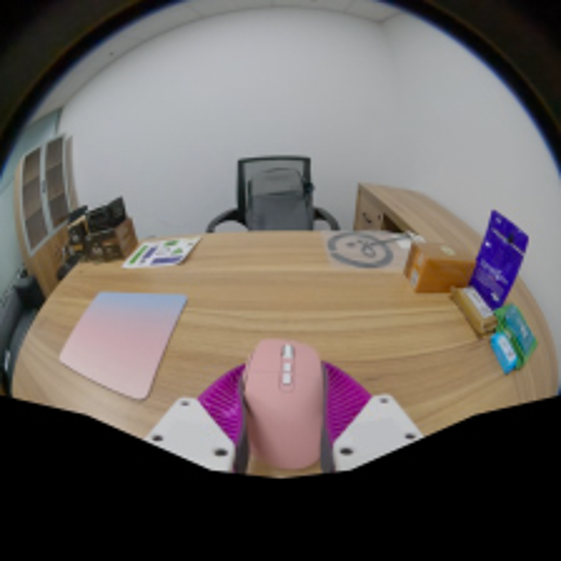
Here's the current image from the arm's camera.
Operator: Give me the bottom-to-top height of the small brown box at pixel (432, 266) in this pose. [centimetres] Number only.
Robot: 7.7
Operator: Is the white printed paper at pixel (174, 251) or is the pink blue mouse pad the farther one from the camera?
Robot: white printed paper
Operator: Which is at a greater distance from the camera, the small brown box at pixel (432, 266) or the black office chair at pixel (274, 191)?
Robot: black office chair
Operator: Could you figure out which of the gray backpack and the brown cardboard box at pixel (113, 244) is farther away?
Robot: gray backpack
